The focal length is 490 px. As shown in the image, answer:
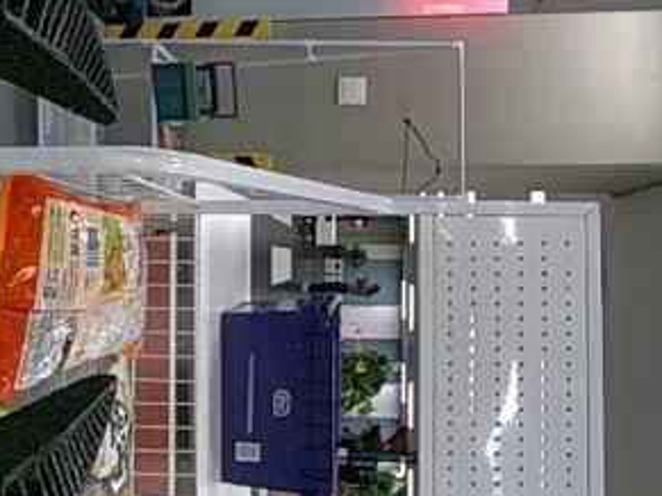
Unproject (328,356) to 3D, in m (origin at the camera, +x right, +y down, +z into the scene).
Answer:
(-0.008, 0.295, 1.348)

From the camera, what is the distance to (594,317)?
0.526 metres

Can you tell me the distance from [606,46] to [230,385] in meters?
2.047

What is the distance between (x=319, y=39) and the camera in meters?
2.255

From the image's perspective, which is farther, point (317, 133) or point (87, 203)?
point (317, 133)

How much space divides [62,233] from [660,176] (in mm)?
2639

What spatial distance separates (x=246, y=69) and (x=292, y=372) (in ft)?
4.931

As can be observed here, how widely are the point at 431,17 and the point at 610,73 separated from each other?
80.1 centimetres

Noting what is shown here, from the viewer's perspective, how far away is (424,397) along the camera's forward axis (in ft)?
1.749

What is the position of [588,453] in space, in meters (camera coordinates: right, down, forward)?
(0.275, 0.221, 0.534)

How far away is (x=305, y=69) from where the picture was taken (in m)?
2.235

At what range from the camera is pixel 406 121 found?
7.189ft

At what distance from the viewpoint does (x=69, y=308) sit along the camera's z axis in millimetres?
358

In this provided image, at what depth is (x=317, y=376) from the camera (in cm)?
135.4

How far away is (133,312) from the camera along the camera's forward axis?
1.534ft

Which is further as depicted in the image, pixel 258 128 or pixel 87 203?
pixel 258 128

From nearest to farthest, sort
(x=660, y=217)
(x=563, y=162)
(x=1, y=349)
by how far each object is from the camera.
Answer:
(x=1, y=349) → (x=563, y=162) → (x=660, y=217)

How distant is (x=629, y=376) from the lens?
2679 mm

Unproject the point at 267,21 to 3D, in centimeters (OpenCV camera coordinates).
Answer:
(-29.4, -104.1, 224.9)

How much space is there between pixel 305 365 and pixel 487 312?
0.898 meters

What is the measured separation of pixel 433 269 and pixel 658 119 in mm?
2098

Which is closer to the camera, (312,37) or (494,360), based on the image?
(494,360)

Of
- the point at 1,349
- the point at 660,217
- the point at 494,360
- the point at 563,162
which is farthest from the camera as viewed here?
the point at 660,217
